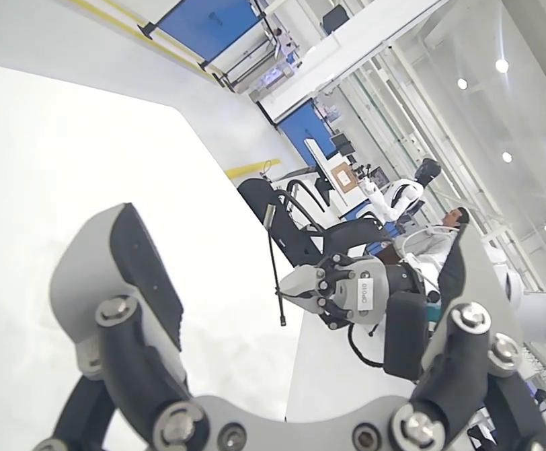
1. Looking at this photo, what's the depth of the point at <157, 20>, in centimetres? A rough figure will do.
304cm
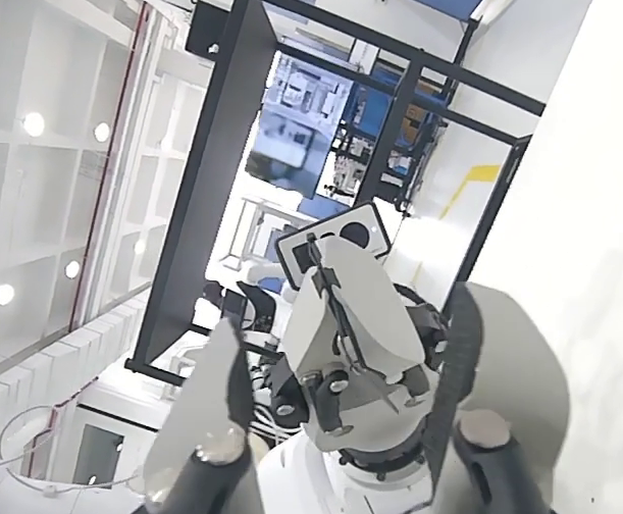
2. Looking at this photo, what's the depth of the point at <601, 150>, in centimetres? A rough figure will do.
38cm
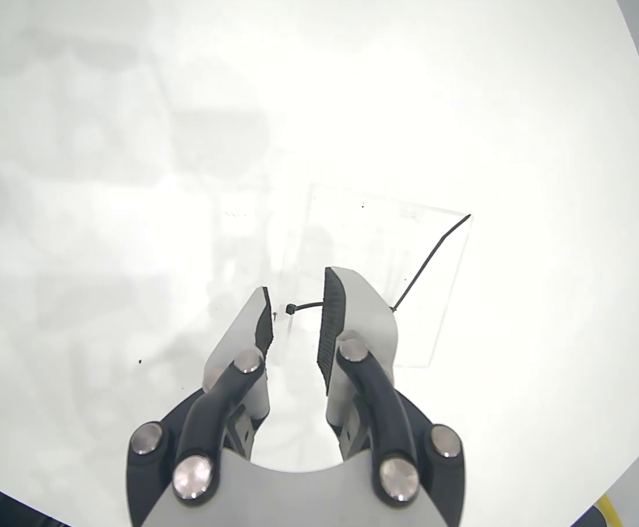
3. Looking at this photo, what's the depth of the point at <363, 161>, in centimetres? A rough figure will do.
18cm
